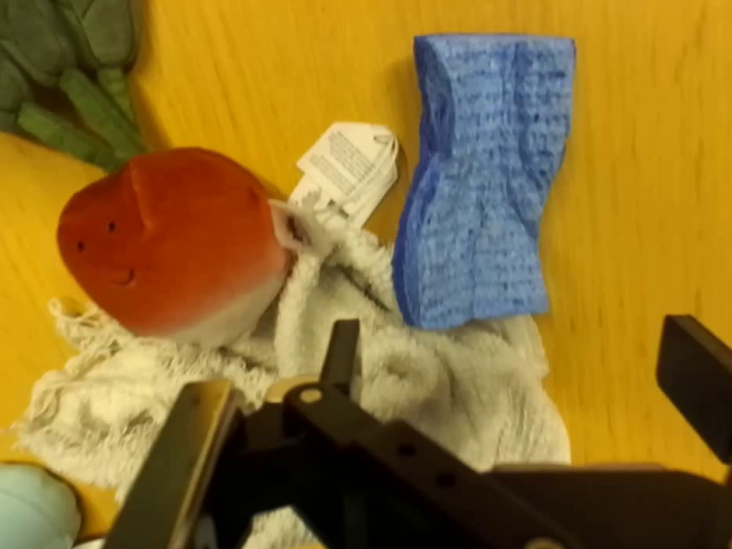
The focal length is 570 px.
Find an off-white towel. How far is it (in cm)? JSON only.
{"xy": [452, 379], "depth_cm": 25.9}
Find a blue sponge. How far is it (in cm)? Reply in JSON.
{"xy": [496, 78], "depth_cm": 19.8}
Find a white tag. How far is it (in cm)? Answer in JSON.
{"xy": [348, 164], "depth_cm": 23.8}
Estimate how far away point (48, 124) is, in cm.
20.9
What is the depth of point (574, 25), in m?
0.212
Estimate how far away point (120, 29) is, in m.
0.213
